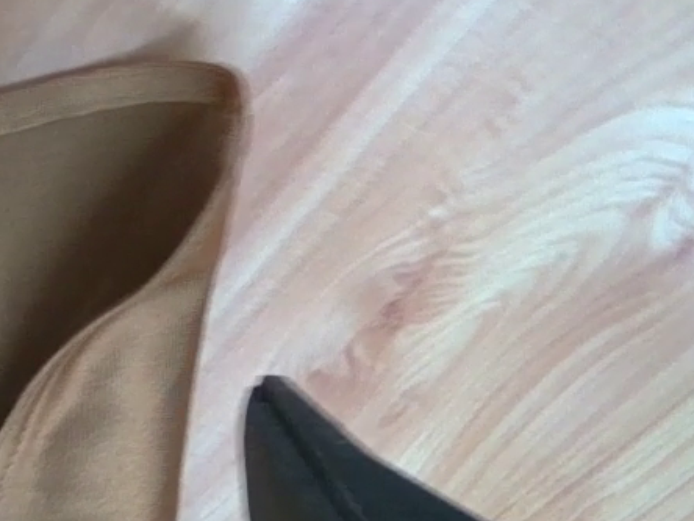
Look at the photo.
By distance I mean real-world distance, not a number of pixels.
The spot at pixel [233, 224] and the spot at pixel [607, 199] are three inches apart.
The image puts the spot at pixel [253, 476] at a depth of five inches.
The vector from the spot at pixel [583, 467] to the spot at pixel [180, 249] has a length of five inches.
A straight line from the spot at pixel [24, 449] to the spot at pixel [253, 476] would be four inches long.
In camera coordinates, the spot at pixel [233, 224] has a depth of eight inches.
